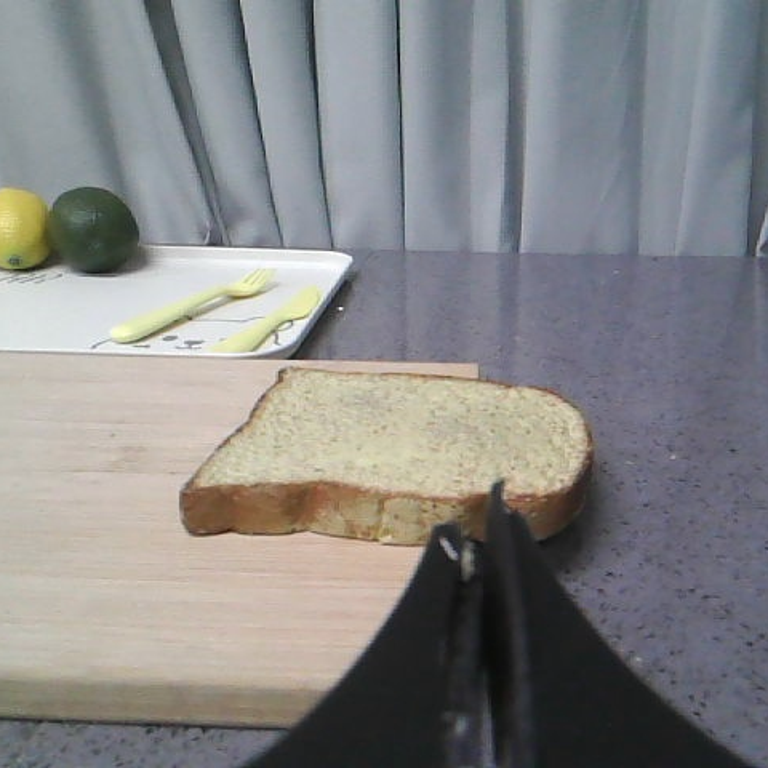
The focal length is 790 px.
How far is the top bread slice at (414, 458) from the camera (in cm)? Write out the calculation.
Real size ≈ 14.0 cm
Endpoints: (217, 449), (589, 467)
Apparent size = √((589 − 217)² + (467 − 449)²) = 372 px
Distance = focal length × real size ÷ apparent size = 790 × 14.0 ÷ 372 = 29.7 cm
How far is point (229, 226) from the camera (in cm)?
77.5
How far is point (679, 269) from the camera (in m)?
0.716
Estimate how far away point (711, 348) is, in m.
0.519
